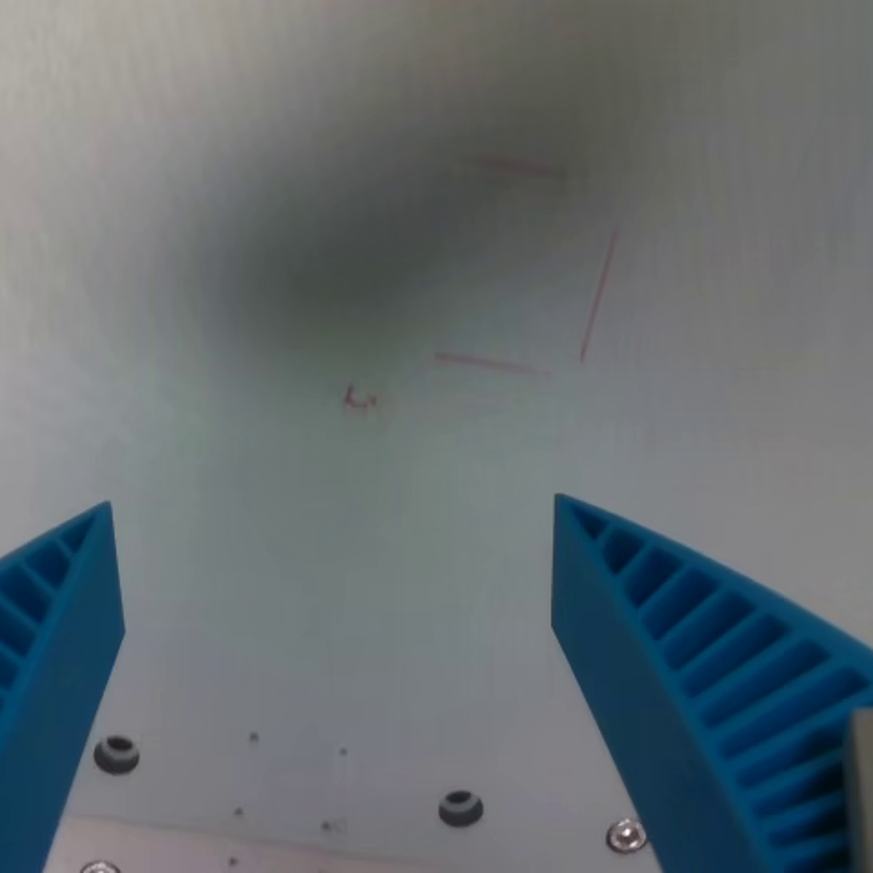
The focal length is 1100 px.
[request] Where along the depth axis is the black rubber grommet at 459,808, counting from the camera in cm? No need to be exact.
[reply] 44
